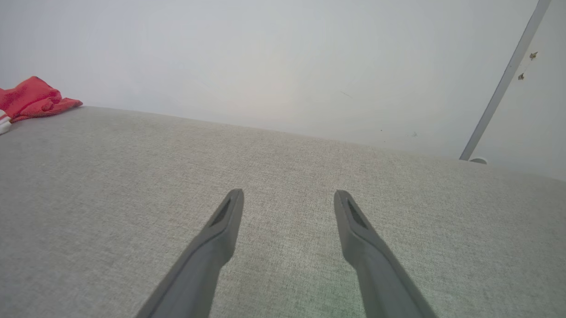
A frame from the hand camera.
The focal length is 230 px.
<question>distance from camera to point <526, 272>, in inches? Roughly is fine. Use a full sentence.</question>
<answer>From the viewpoint of this photo, point <526, 272> is 6in away.</answer>
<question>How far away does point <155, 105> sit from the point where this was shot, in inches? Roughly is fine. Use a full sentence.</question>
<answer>From where the picture was taken, point <155, 105> is about 20in away.</answer>
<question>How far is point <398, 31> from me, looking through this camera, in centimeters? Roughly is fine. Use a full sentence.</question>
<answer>Point <398, 31> is at a depth of 33cm.</answer>
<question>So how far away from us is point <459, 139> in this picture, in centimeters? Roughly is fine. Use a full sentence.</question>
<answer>Point <459, 139> is at a depth of 40cm.</answer>
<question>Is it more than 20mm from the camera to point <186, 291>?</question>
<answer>yes</answer>
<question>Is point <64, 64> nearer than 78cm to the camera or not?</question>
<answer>yes</answer>
